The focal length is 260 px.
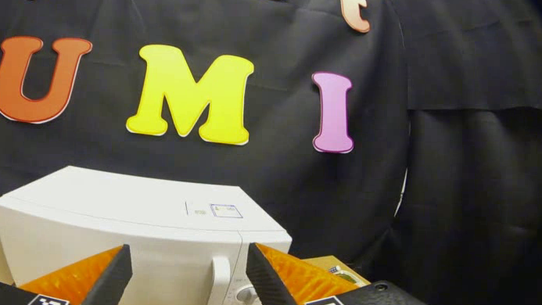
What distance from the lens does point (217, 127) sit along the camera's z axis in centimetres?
63.7

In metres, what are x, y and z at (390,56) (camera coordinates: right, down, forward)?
(0.558, -0.443, 0.935)

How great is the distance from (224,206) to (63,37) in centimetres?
65.6

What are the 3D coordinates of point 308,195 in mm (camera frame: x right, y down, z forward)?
(121, 148, 764)

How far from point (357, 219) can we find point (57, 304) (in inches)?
37.11

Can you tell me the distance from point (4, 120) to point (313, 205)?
0.962 m

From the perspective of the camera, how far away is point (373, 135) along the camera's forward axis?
2.863ft

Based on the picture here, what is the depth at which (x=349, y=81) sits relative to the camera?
80.2 cm

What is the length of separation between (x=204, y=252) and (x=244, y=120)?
0.472 metres

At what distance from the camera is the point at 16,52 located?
1.174 feet

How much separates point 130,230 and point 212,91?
0.495m

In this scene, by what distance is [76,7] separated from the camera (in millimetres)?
435

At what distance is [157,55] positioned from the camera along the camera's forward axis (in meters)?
0.563

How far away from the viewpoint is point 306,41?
0.746 meters

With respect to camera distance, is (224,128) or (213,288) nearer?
(213,288)

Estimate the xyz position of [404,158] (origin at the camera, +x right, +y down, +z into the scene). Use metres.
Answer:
(0.578, 0.035, 0.955)

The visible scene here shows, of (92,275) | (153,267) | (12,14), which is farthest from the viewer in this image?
(12,14)

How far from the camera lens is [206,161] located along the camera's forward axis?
2.065 feet

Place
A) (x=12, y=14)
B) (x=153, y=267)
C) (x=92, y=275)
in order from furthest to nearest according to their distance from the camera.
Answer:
(x=12, y=14) → (x=153, y=267) → (x=92, y=275)

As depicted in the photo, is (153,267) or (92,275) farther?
(153,267)

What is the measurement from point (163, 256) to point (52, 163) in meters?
0.486

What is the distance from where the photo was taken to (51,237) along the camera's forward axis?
0.183m

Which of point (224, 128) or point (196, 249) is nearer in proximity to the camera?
point (196, 249)
